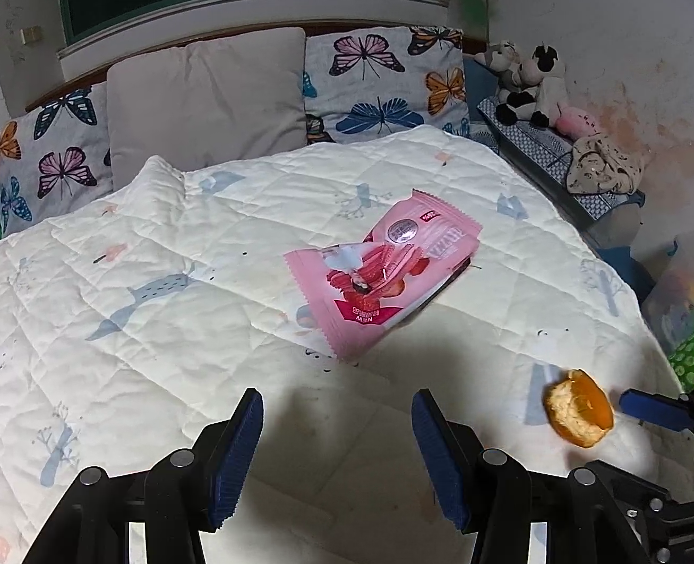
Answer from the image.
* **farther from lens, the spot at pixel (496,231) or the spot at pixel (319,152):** spot at pixel (319,152)
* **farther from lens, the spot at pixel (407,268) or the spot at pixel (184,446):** spot at pixel (407,268)
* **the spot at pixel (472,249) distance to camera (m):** 0.195
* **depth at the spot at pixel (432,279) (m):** 0.185
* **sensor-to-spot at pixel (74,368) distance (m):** 0.160
